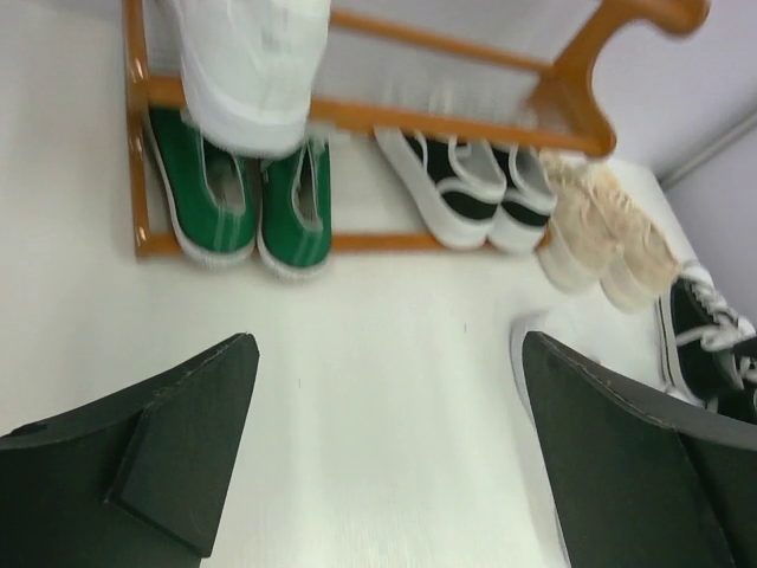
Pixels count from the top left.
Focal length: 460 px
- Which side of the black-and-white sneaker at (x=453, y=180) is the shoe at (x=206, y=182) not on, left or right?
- Right
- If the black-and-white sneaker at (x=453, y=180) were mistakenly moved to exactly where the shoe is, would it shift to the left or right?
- Left
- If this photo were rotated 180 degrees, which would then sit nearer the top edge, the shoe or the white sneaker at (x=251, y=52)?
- The shoe
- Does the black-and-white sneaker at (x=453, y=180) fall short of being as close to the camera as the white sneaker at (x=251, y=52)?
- Yes
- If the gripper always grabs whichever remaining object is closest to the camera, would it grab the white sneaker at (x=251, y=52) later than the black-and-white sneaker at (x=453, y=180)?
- No
